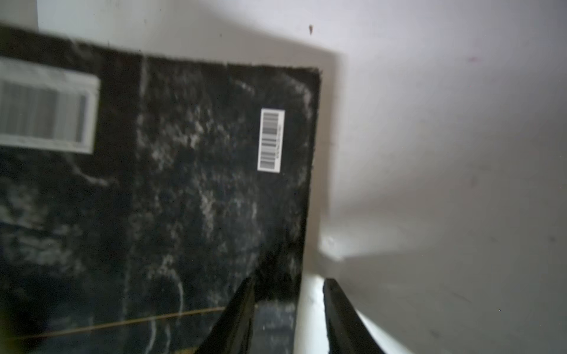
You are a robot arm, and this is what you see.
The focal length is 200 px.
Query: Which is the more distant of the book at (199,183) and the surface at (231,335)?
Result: The book at (199,183)
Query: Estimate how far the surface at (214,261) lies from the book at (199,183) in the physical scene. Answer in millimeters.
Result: 40 millimeters
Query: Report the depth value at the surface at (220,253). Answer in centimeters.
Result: 10.6 centimeters
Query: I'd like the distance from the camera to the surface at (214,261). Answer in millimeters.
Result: 107 millimeters
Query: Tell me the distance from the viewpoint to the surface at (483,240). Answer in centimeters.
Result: 6.9 centimeters
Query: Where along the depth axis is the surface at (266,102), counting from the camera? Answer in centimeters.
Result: 9.4 centimeters
